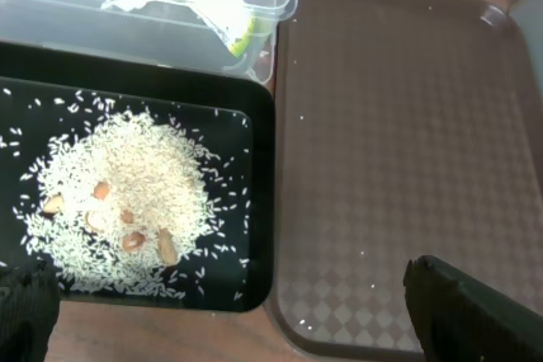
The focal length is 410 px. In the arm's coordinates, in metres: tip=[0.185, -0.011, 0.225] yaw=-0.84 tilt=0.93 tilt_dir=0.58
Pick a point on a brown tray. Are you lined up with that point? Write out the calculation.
Brown tray: at (419, 173)
Where the gripper would land if lowered vertically: (161, 317)
Offset right in the image ≈ 0.234 m
Offset up in the image ≈ 0.131 m
Image right, in the arm's axes = (cos(yaw), sin(yaw)) = (cos(-0.84), sin(-0.84)) = (0.667, -0.745)
Image up, in the arm's axes = (-sin(yaw), cos(yaw)) = (0.745, 0.667)
Move = offset right · image right + offset up · image up = 0.234 · (0.667, -0.745) + 0.131 · (0.745, 0.667) = (0.254, -0.087) m
Goal = tip + move = (0.185, -0.011) + (0.254, -0.087) = (0.439, -0.098) m
Distance to move = √(0.254² + (-0.087)²) = 0.268 m
Lined up (within 0.02 m)? 0.268 ≥ 0.02, so no
